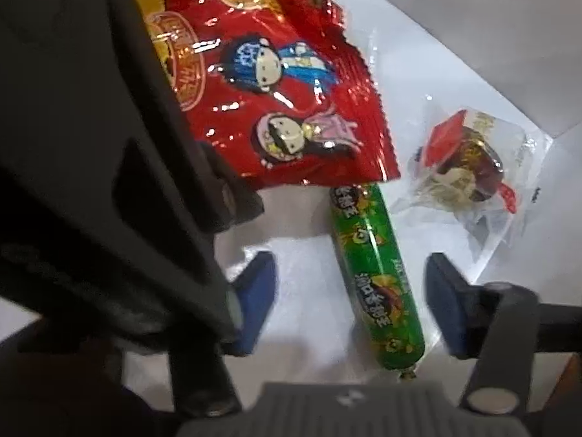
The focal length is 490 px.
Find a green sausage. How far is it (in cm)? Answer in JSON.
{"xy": [375, 281], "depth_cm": 18.6}
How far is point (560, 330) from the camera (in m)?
0.08
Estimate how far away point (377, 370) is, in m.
0.20
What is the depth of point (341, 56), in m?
0.15
